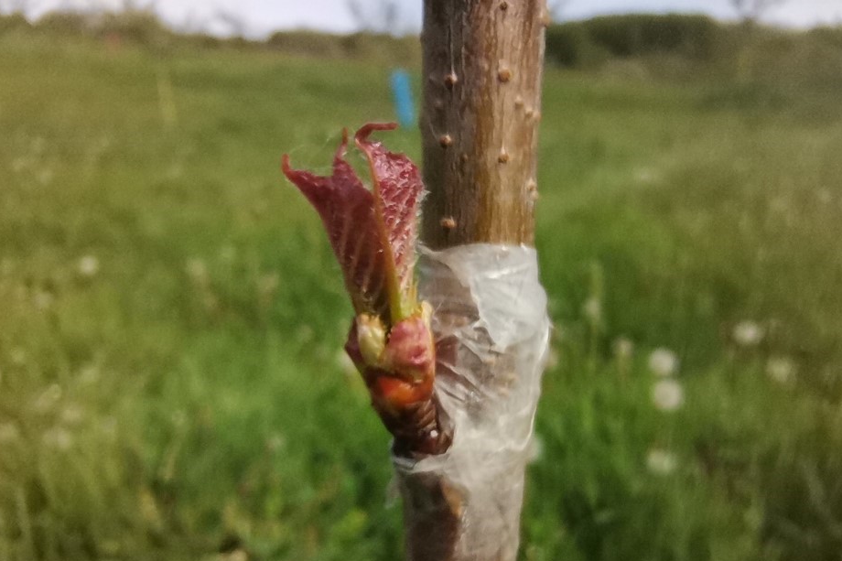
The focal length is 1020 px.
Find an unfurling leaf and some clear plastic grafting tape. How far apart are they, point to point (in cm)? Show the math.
Unfurling leaf: pixel (383, 284), depth ≈ 13.7 cm
Clear plastic grafting tape: pixel (473, 461), depth ≈ 16.3 cm
Gap in the image plane ≈ 3.0 cm
Depth gap = 16.3 - 13.7 = 2.6 cm
Distance = √(gap in the image plane² + depth gap²) = √(3.0² + 2.6²) = 4.0 cm
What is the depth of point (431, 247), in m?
0.167
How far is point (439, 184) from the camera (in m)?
0.162
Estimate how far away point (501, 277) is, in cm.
16.4
